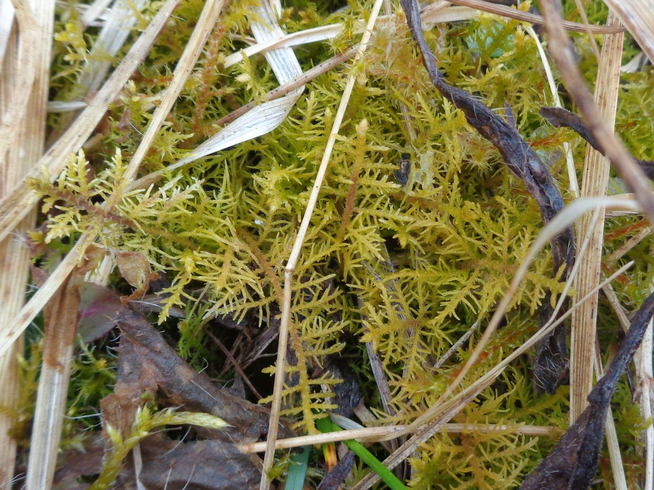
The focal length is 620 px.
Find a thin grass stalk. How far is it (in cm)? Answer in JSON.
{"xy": [395, 428], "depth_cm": 6.7}
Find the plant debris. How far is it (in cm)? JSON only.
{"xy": [174, 384], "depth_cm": 6.8}
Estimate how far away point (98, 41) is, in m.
0.075
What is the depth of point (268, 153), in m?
0.072
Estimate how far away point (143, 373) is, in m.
0.068
